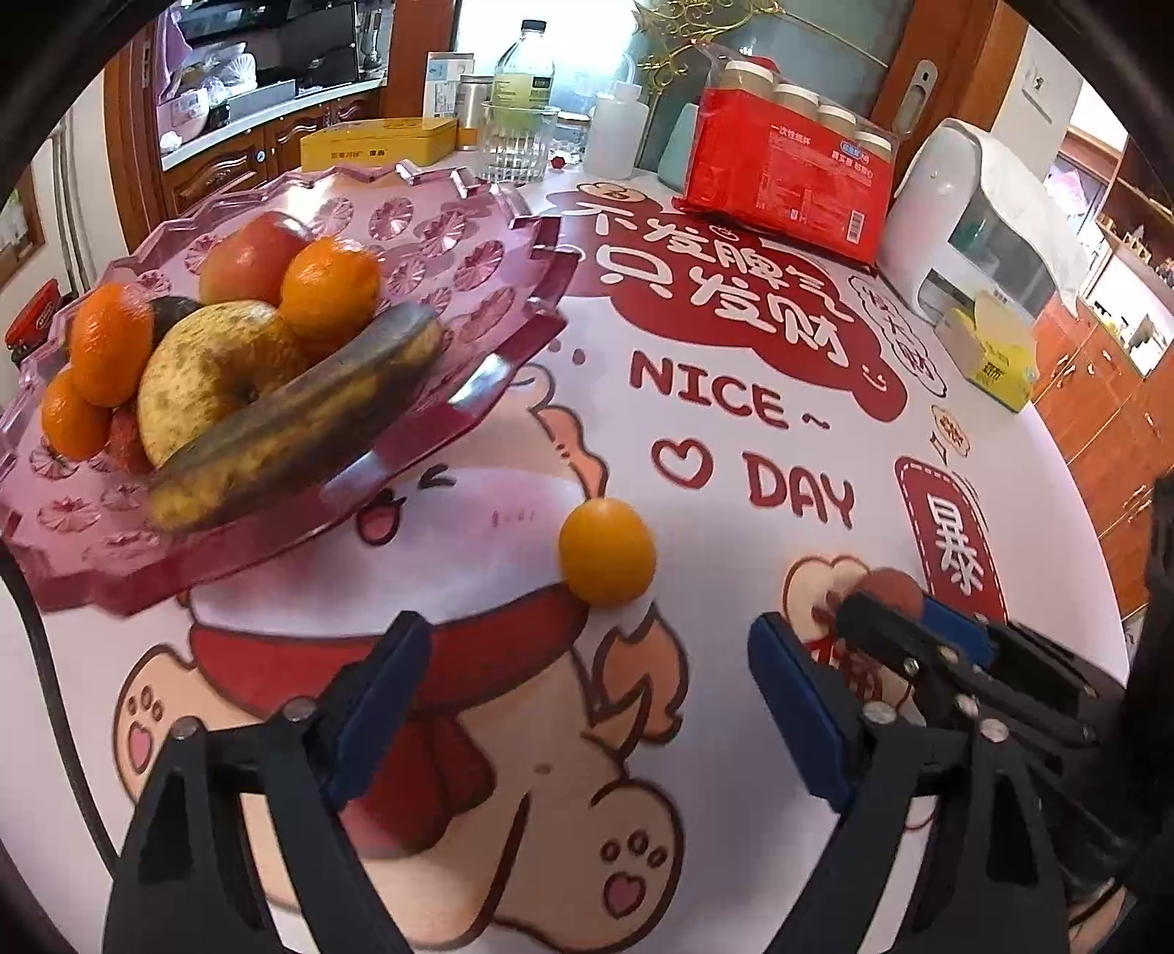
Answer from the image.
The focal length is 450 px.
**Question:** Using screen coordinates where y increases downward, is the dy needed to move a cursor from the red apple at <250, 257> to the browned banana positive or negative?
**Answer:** positive

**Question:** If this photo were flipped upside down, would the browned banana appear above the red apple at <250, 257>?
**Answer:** yes

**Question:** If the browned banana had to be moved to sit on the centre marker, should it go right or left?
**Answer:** right

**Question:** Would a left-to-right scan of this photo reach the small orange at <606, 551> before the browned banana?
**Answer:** no

